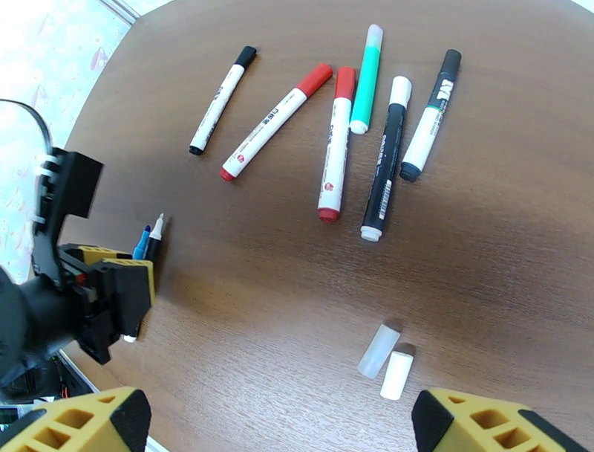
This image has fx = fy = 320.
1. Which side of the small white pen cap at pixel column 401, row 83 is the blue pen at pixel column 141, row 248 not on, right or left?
Right
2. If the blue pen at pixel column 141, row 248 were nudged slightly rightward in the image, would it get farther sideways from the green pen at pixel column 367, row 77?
No
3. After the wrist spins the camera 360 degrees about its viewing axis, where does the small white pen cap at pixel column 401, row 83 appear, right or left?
Right
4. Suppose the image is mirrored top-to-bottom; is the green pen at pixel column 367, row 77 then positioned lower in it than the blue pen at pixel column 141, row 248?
Yes
